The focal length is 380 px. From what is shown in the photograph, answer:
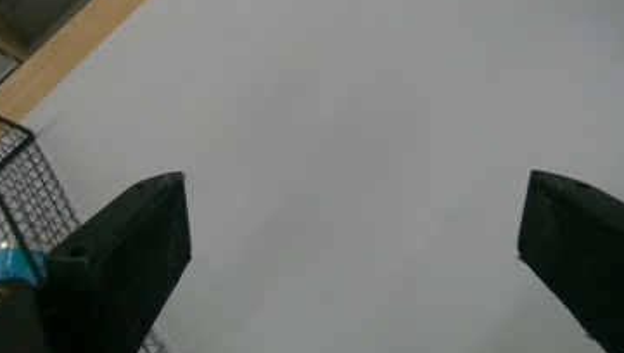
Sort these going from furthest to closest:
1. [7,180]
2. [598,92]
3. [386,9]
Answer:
[7,180]
[386,9]
[598,92]

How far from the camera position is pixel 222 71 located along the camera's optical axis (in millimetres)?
330

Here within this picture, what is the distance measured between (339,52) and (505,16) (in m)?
0.129

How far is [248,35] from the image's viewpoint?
0.336 meters

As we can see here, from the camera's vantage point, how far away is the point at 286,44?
0.323 metres

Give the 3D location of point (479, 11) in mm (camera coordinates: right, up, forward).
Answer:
(131, 129, 287)

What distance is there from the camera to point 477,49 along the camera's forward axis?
0.913 ft

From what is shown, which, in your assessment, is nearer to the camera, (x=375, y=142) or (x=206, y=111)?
(x=375, y=142)

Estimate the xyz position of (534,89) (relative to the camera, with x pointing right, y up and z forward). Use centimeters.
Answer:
(15.6, 6.1, 25.9)

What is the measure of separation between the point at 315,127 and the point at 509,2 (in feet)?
0.583

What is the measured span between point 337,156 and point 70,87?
0.286 metres

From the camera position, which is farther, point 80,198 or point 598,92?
point 80,198

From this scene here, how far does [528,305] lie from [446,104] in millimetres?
141

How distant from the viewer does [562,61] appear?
10.24 inches

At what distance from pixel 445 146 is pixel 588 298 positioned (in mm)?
195

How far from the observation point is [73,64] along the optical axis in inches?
15.66

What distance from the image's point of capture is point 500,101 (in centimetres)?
26.2

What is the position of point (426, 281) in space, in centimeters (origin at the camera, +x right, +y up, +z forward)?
(7.2, -6.6, 24.0)

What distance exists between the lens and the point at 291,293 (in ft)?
0.847

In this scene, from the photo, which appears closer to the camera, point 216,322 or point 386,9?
point 216,322

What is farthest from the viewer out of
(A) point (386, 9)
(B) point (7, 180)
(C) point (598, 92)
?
(B) point (7, 180)

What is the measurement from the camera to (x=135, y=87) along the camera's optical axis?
350 mm

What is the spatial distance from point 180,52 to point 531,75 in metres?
0.296
